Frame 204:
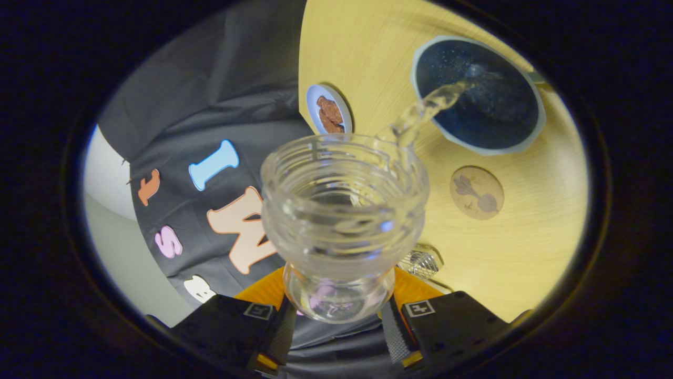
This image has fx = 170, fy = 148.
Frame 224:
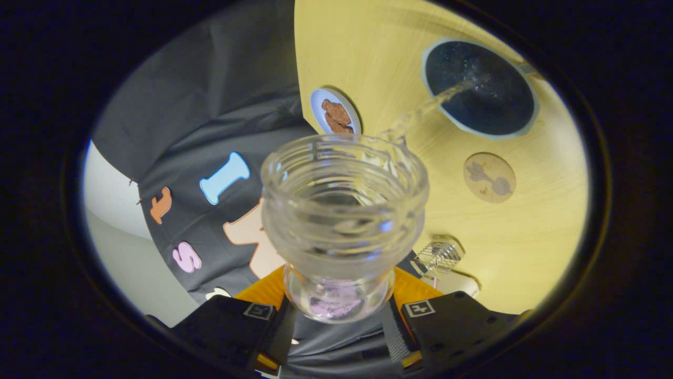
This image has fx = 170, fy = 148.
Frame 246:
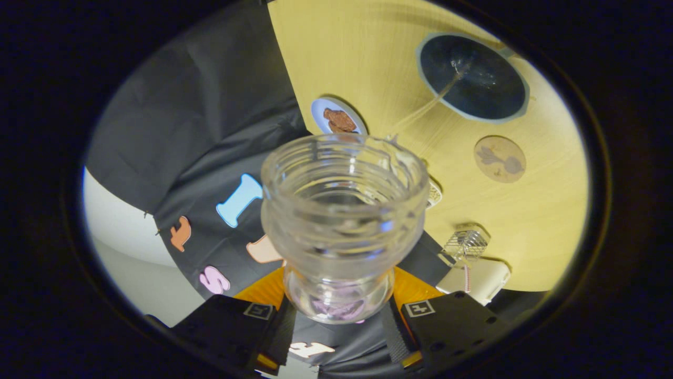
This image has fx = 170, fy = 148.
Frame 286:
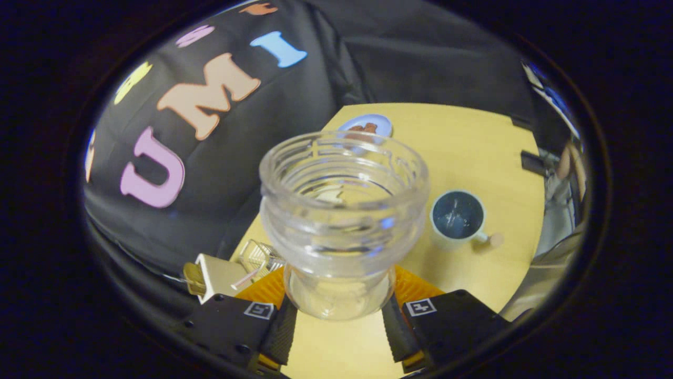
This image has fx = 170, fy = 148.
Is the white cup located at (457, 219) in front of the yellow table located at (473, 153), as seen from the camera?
Yes.
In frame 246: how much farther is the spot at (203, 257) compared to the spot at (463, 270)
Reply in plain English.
That's about 340 millimetres.
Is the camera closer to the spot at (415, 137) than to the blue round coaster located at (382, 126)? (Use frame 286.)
Yes.
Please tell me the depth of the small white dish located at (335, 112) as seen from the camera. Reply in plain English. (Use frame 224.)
The small white dish located at (335, 112) sits about 361 millimetres away.
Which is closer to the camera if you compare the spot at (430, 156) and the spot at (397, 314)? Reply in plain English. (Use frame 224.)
The spot at (397, 314).
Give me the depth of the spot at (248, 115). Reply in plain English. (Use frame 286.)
534 millimetres.
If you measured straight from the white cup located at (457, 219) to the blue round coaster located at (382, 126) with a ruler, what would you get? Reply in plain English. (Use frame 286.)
Estimated: 360 millimetres.
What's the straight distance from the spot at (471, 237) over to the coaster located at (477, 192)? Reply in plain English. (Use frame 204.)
Estimated: 98 millimetres.
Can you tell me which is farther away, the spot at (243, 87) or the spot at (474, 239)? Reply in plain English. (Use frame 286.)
The spot at (243, 87) is farther.
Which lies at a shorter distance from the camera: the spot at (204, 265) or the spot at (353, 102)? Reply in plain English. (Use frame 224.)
Looks like the spot at (353, 102).
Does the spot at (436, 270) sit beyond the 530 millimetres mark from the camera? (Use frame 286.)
No.
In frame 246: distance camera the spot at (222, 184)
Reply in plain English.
About 755 millimetres.
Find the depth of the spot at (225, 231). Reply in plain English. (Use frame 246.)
Maybe 716 millimetres.
